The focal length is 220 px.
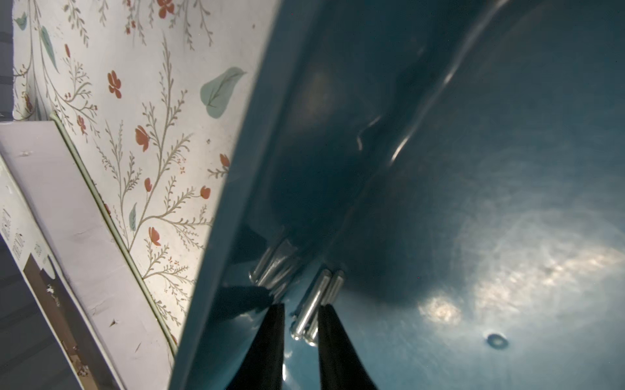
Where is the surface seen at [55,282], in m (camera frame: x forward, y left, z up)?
(0.208, 0.235, -0.082)

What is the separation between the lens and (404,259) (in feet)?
0.306

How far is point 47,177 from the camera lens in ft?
0.658

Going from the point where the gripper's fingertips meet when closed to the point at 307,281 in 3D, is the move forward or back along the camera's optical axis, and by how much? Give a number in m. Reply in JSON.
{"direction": "forward", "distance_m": 0.019}

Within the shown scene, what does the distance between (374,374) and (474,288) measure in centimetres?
6.8

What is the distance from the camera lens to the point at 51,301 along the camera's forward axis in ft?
0.761

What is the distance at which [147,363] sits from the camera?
20.0 cm

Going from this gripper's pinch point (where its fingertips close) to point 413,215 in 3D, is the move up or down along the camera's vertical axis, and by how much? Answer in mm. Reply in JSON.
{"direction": "up", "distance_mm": 41}

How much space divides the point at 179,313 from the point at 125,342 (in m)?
0.050

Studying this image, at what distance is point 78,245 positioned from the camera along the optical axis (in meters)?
0.199

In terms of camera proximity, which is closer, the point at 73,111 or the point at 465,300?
the point at 465,300

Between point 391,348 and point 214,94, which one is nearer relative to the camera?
point 391,348

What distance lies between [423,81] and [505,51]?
0.021 meters

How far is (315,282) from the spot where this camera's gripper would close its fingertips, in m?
0.020

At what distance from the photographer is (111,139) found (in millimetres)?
188

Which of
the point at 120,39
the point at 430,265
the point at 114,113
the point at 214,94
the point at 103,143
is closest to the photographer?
the point at 430,265

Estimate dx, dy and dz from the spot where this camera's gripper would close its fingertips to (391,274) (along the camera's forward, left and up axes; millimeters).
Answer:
(1, -39, 16)

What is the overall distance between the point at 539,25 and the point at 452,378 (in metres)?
0.123

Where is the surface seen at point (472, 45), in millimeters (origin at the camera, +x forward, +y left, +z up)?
(65, -50, 40)

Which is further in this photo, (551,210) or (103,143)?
(103,143)

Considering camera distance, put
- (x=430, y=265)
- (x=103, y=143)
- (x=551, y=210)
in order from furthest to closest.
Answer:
(x=103, y=143) → (x=430, y=265) → (x=551, y=210)

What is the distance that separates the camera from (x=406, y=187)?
8.6 centimetres

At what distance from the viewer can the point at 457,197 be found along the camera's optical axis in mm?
77

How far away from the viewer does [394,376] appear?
0.108 meters

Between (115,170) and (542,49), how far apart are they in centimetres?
27.0

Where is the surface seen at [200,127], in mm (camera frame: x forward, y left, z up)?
(135, 63, 37)

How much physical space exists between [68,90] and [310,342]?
0.286m
